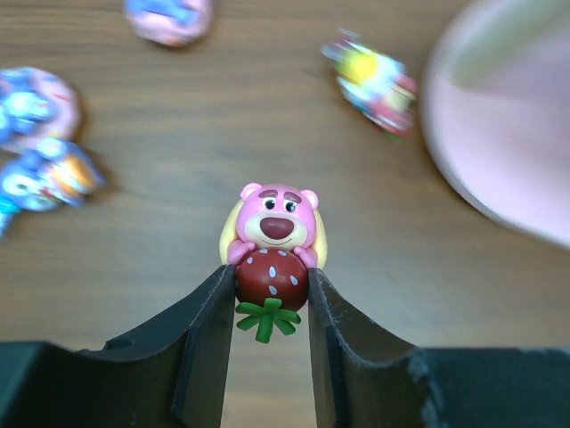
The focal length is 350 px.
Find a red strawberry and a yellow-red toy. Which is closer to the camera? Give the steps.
Red strawberry: pixel (272, 278), depth ≈ 13.2 cm
Yellow-red toy: pixel (372, 79), depth ≈ 23.2 cm
Compare the depths: 13.2 < 23.2
Answer: red strawberry
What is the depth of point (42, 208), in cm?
24.0
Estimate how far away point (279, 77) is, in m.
0.266
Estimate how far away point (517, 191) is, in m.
0.245
